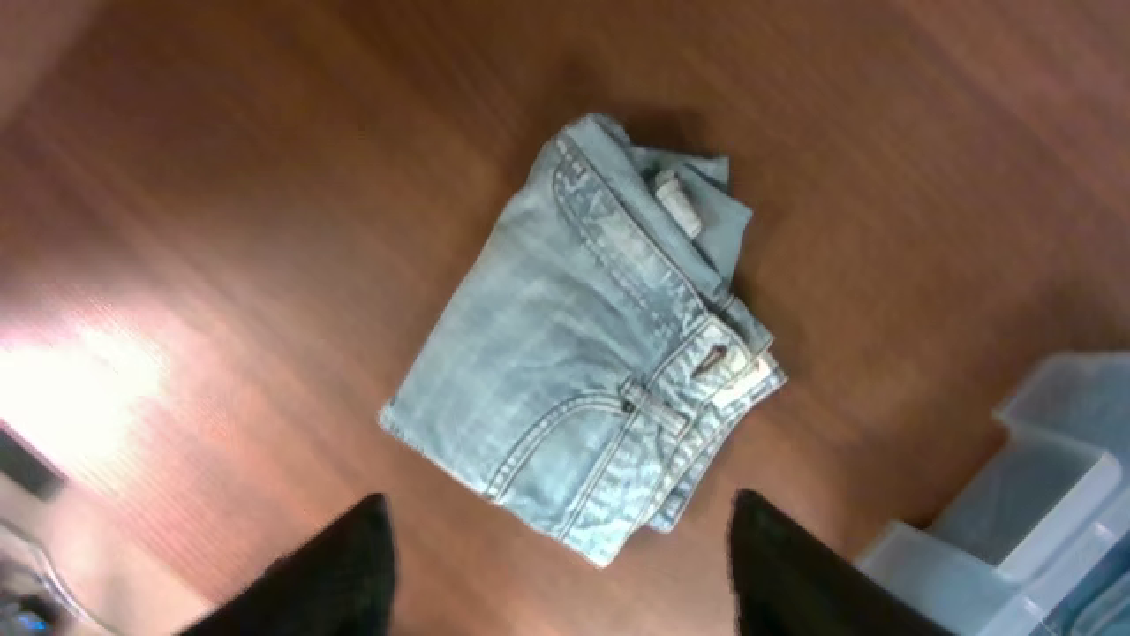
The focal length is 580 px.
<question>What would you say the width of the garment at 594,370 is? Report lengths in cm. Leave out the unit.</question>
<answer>20.6</answer>
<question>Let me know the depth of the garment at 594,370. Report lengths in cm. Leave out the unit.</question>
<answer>37.1</answer>
